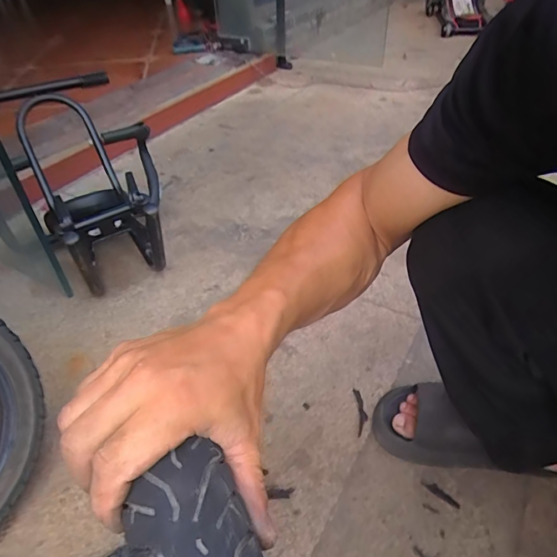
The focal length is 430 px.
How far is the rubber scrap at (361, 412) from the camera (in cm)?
64.0
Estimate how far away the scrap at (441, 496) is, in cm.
55.5
